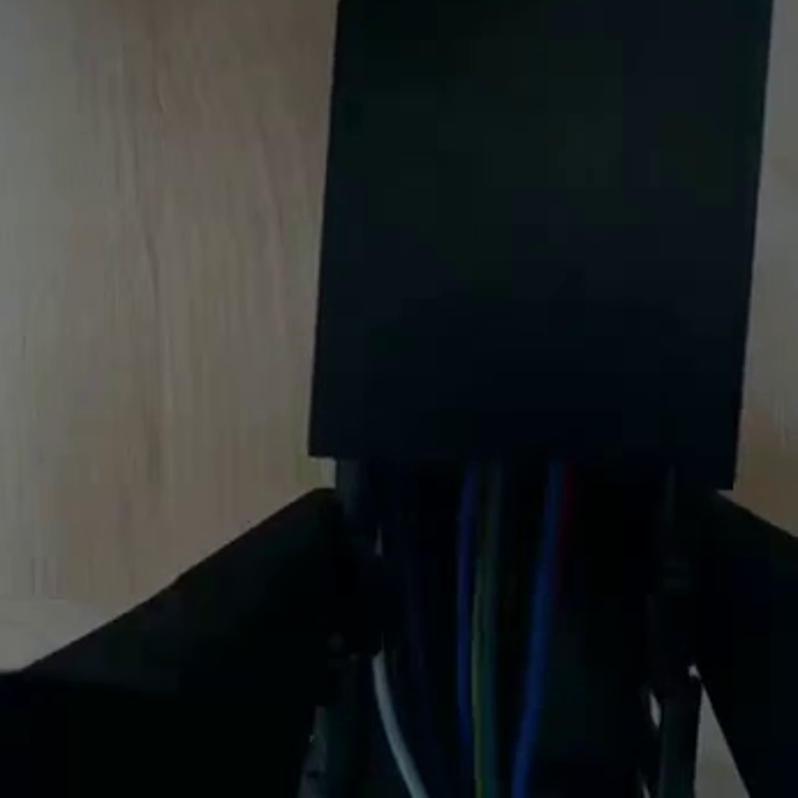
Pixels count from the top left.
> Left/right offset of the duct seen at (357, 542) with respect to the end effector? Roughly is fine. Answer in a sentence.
The sideways correction needed to align the end effector with the duct seen at (357, 542) is 2 cm left.
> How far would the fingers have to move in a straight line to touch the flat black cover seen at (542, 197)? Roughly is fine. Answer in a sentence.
Measured from the fingertips, the flat black cover seen at (542, 197) is 5 cm away.
